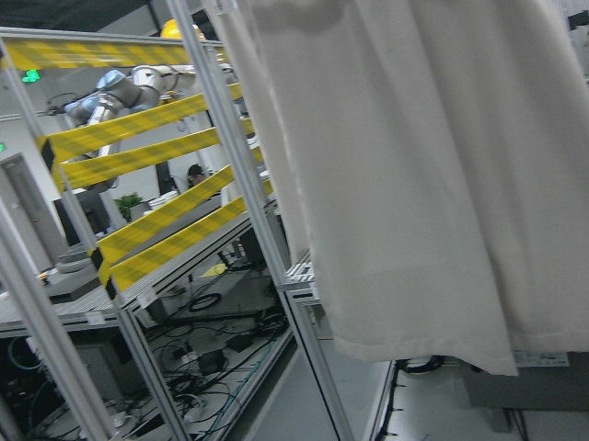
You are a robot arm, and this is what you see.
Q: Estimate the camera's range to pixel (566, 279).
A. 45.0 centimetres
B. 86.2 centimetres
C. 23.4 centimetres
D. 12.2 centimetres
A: B
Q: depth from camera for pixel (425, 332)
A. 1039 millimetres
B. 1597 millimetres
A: A
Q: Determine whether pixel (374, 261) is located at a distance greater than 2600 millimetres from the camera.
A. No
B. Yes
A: A
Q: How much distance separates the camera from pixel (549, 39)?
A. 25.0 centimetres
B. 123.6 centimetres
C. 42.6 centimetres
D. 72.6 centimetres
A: D
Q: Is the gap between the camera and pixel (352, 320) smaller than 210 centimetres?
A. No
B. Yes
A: B
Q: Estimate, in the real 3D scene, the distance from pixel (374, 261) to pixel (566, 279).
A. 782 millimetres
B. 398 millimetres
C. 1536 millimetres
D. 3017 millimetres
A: B
